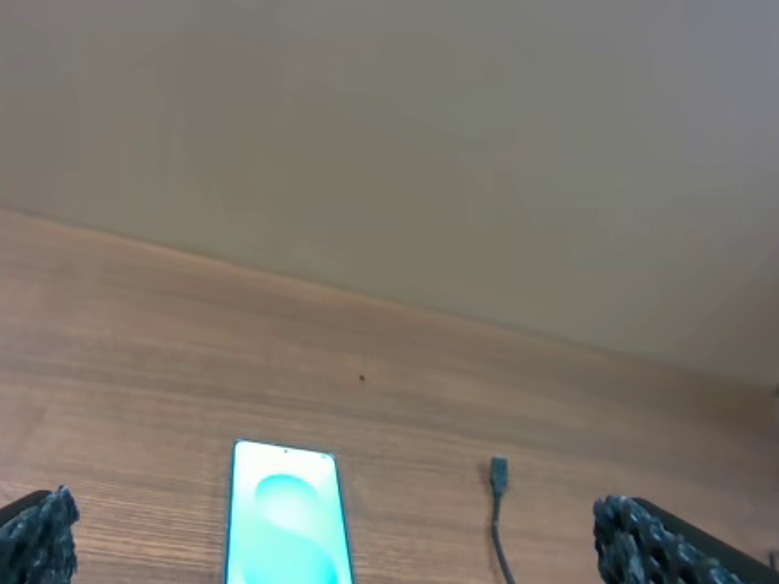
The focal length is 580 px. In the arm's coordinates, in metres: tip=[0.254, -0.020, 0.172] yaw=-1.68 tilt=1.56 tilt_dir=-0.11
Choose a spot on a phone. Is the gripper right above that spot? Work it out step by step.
Phone: pixel (287, 576)
Going straight down, the gripper lands: below the image
Gap right in the image ≈ 0.026 m
Gap up in the image ≈ 0.134 m
Image right, in the arm's axes = (cos(yaw), sin(yaw)) = (cos(-1.68), sin(-1.68)) = (-0.109, -0.994)
Image up, in the arm's axes = (-sin(yaw), cos(yaw)) = (0.994, -0.109)
Move = gap right × image right + gap up × image up = 0.026 × (-0.109, -0.994) + 0.134 × (0.994, -0.109) = (0.130, -0.040) m
Target = tip + move = (0.254, -0.020) + (0.130, -0.040) = (0.384, -0.060) m
Length of the move = √(0.130² + (-0.040)²) = 0.136 m
Lined up (within 0.02 m)? 0.136 ≥ 0.02, so no
